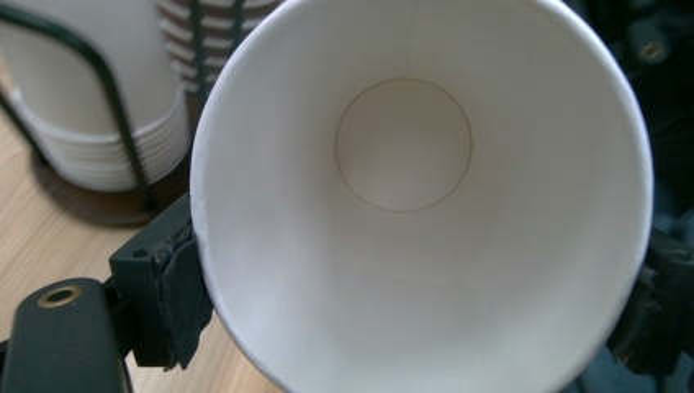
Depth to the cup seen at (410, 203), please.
14.3 cm
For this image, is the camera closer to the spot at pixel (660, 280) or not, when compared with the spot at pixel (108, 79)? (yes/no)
Yes
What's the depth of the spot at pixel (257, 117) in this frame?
8.2 cm
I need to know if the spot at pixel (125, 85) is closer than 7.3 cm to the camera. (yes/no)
No
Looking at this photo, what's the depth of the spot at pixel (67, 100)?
15.5 cm
